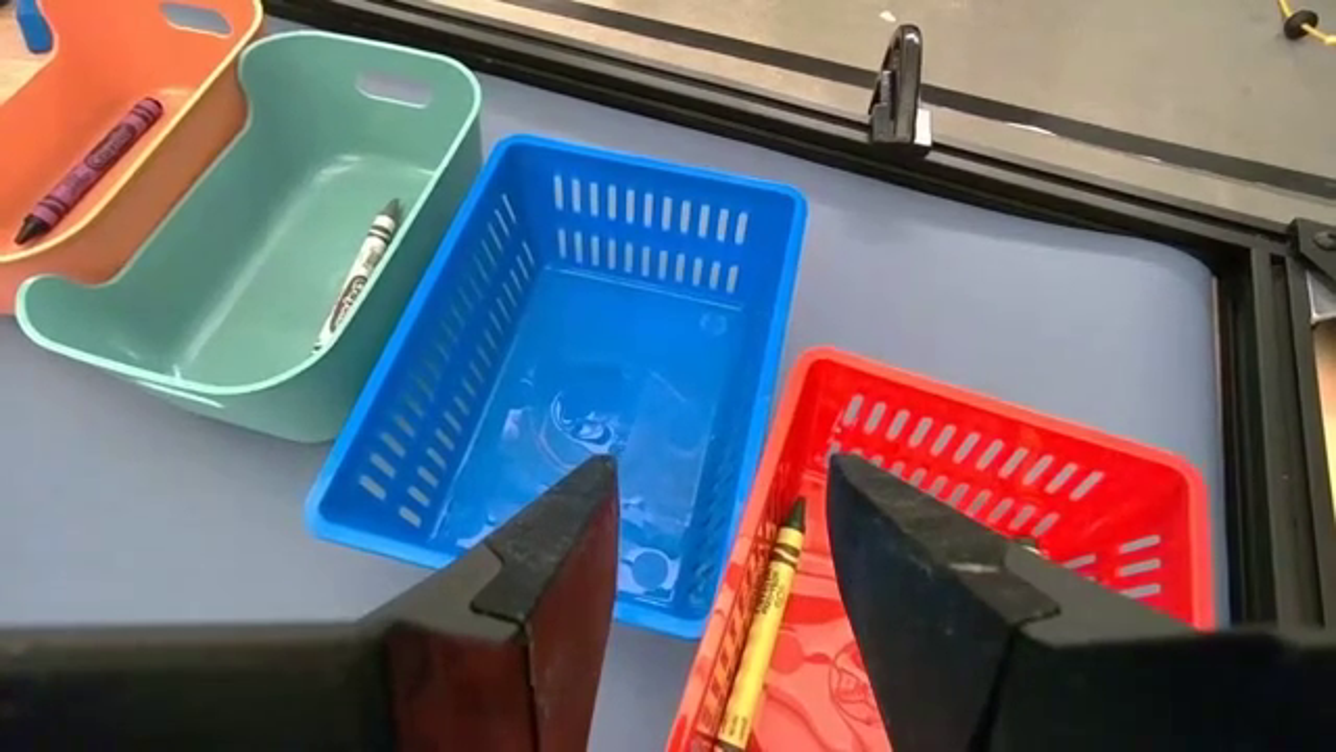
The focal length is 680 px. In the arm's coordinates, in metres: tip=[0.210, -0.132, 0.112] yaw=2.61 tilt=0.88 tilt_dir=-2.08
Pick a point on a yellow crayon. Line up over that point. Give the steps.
Yellow crayon: pixel (748, 679)
Going straight down, the gripper lands at: (716, 584)
Error right in the image ≈ 0.010 m
Error up in the image ≈ -0.017 m
Image right, in the arm's axes = (cos(yaw), sin(yaw)) = (cos(2.61), sin(2.61)) = (-0.862, 0.507)
Image up, in the arm's axes = (-sin(yaw), cos(yaw)) = (-0.507, -0.862)
Move = error right × image right + error up × image up = 0.010 × (-0.862, 0.507) + (-0.017) × (-0.507, -0.862) = (0.000, 0.020) m
Target = tip + move = (0.210, -0.132) + (0.000, 0.020) = (0.210, -0.112) m
Distance to move = √(0.000² + 0.020²) = 0.02000 m
Lined up to begin with (within 0.02 m)? 0.02000 ≥ 0.02, so no
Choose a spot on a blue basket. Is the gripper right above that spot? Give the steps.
Blue basket: pixel (587, 343)
Going straight down, the gripper lands at: (716, 584)
Error right in the image ≈ -0.045 m
Error up in the image ≈ 0.104 m
Image right, in the arm's axes = (cos(yaw), sin(yaw)) = (cos(2.61), sin(2.61)) = (-0.862, 0.507)
Image up, in the arm's axes = (-sin(yaw), cos(yaw)) = (-0.507, -0.862)
Move = error right × image right + error up × image up = -0.045 × (-0.862, 0.507) + 0.104 × (-0.507, -0.862) = (-0.014, -0.112) m
Target = tip + move = (0.210, -0.132) + (-0.014, -0.112) = (0.196, -0.244) m
Distance to move = √((-0.014)² + (-0.112)²) = 0.113 m
Lined up (within 0.02 m)? 0.113 ≥ 0.02, so no
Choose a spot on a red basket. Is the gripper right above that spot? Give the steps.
Red basket: pixel (1059, 483)
Going straight down, the gripper lands at: (716, 584)
Error right in the image ≈ 0.104 m
Error up in the image ≈ 0.034 m
Image right, in the arm's axes = (cos(yaw), sin(yaw)) = (cos(2.61), sin(2.61)) = (-0.862, 0.507)
Image up, in the arm's axes = (-sin(yaw), cos(yaw)) = (-0.507, -0.862)
Move = error right × image right + error up × image up = 0.104 × (-0.862, 0.507) + 0.034 × (-0.507, -0.862) = (-0.107, 0.023) m
Target = tip + move = (0.210, -0.132) + (-0.107, 0.023) = (0.103, -0.109) m
Distance to move = √((-0.107)² + 0.023²) = 0.109 m
Lined up (within 0.02 m)? 0.109 ≥ 0.02, so no
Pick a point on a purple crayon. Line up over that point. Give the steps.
Purple crayon: pixel (57, 201)
Going straight down, the gripper lands at: (716, 584)
Error right in the image ≈ -0.269 m
Error up in the image ≈ 0.163 m
Image right, in the arm's axes = (cos(yaw), sin(yaw)) = (cos(2.61), sin(2.61)) = (-0.862, 0.507)
Image up, in the arm's axes = (-sin(yaw), cos(yaw)) = (-0.507, -0.862)
Move = error right × image right + error up × image up = -0.269 × (-0.862, 0.507) + 0.163 × (-0.507, -0.862) = (0.149, -0.277) m
Target = tip + move = (0.210, -0.132) + (0.149, -0.277) = (0.359, -0.409) m
Distance to move = √(0.149² + (-0.277)²) = 0.315 m
Lined up to begin with (within 0.02 m)? 0.315 ≥ 0.02, so no
